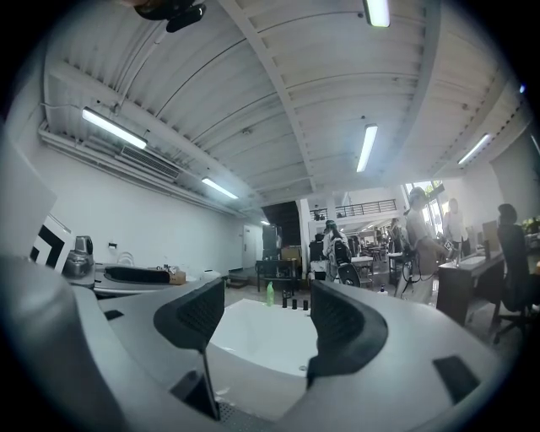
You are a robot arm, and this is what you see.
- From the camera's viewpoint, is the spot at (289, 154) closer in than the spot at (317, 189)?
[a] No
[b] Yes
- b
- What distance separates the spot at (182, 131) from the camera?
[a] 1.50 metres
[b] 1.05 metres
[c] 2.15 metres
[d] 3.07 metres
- a
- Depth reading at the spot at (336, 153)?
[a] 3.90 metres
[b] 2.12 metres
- b
